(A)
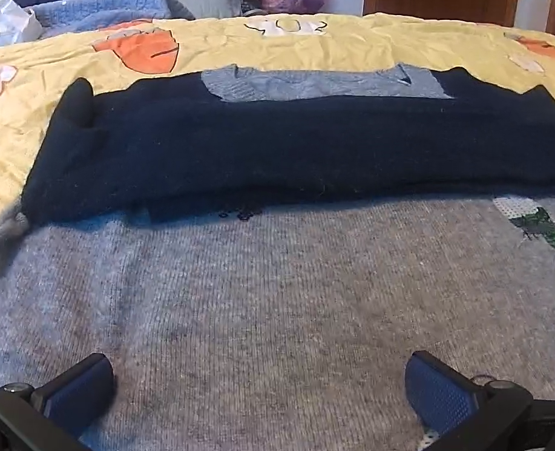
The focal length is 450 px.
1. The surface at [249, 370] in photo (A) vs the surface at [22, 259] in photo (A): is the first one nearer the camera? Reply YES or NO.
YES
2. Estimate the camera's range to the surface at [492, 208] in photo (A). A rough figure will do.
22 centimetres
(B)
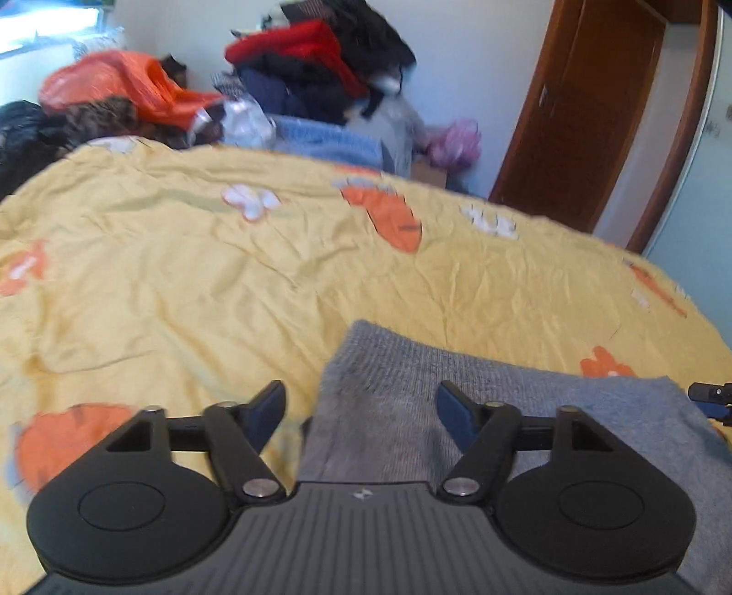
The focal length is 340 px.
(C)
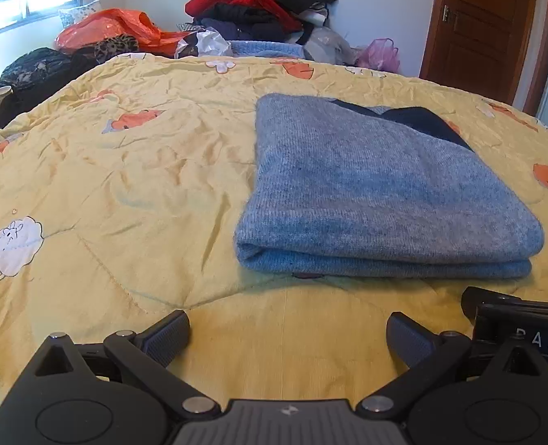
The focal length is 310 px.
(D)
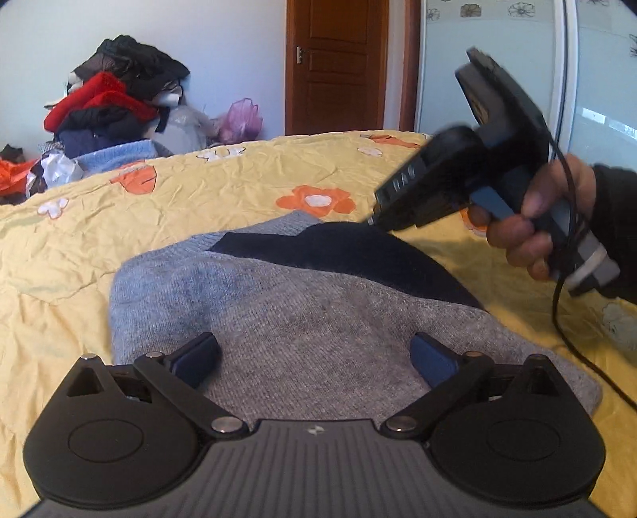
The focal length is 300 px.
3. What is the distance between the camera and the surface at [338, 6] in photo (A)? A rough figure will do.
214 centimetres
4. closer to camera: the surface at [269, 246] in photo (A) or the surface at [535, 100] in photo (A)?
The surface at [269, 246] in photo (A)
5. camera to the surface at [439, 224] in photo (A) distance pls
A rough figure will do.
21 centimetres
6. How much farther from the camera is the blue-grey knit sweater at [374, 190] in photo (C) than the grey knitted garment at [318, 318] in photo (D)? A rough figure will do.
6 centimetres
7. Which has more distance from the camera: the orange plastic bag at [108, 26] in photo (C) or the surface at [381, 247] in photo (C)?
The orange plastic bag at [108, 26] in photo (C)
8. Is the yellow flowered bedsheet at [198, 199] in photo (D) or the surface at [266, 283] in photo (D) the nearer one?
The surface at [266, 283] in photo (D)
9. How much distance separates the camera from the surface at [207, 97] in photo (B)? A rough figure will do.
60 centimetres
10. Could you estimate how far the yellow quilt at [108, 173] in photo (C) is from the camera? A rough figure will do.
24 centimetres
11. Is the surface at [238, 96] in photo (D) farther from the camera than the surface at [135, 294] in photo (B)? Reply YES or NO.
YES
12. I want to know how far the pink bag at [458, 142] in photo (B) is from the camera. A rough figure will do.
172 centimetres
